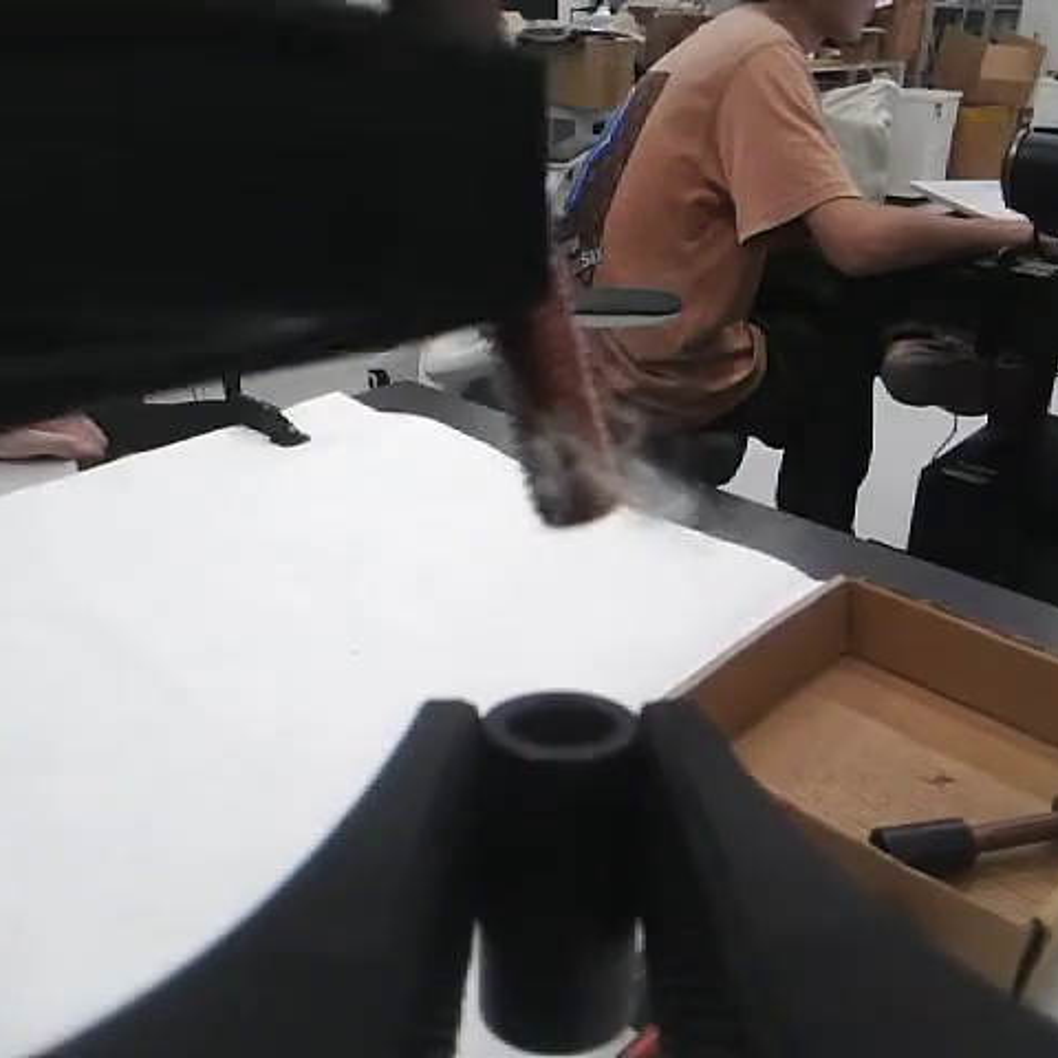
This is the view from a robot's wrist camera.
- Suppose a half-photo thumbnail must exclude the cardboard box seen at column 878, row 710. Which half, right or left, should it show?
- Left
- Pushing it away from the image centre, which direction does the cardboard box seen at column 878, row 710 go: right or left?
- Right
